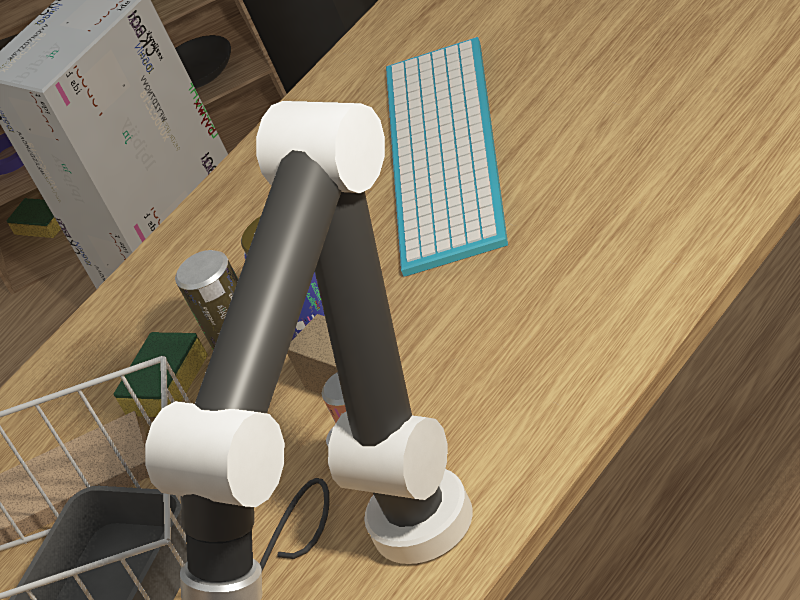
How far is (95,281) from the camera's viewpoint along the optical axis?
3944 millimetres

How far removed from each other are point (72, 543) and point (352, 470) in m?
0.39

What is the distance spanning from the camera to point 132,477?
93.39 inches

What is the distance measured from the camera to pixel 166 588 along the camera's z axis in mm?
2259

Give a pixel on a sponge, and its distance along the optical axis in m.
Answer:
(147, 380), 2.499 m

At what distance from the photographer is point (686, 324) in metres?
2.31

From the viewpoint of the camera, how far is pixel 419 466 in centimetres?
212.3

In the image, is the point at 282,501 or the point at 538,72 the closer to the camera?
the point at 282,501

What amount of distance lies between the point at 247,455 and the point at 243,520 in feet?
0.23

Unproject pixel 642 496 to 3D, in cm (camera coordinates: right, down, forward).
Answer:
(37.6, 30.4, 331.8)

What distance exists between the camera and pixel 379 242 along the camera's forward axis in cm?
260.6

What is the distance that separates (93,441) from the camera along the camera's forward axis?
2.47 metres

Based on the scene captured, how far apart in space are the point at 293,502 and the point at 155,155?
1549 millimetres

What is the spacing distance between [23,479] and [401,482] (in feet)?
1.85

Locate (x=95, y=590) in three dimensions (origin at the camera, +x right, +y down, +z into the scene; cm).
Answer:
(-33.0, 31.4, 231.8)

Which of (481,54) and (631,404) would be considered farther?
(481,54)

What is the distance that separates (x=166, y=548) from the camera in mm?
2258

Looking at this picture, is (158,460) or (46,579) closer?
(158,460)
